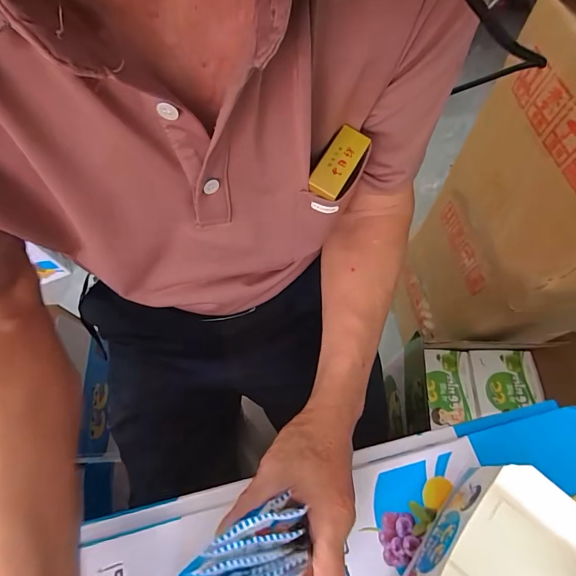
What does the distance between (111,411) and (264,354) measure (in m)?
0.205

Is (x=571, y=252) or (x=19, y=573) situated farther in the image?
(x=571, y=252)

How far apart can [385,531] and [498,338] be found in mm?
392

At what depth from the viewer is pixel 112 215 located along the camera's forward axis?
237 mm

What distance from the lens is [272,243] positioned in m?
0.294

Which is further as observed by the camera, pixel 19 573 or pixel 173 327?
pixel 173 327

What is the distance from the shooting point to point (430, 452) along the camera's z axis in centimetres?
33.3

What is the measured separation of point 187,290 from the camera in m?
0.339

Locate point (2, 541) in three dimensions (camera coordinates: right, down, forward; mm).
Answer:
(-177, 158, 220)

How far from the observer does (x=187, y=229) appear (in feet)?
0.885

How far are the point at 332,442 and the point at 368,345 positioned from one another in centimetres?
9.3

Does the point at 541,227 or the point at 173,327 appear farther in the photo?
the point at 173,327

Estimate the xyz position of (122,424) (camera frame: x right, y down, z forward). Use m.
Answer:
(-0.207, 0.171, 0.441)

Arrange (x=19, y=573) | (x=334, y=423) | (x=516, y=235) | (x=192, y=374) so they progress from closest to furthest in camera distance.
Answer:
(x=19, y=573) < (x=334, y=423) < (x=516, y=235) < (x=192, y=374)

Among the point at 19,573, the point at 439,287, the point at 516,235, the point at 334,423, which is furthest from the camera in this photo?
the point at 439,287

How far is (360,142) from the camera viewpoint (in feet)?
0.815

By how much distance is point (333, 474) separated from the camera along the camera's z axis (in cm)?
27.0

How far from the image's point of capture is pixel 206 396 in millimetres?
477

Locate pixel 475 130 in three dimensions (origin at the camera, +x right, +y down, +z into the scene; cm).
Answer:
(25.4, -21.3, 47.7)

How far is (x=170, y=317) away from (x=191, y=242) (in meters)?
0.231

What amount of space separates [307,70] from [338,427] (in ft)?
0.853

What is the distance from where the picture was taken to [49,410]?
10.85 inches

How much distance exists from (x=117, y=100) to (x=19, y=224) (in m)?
0.128
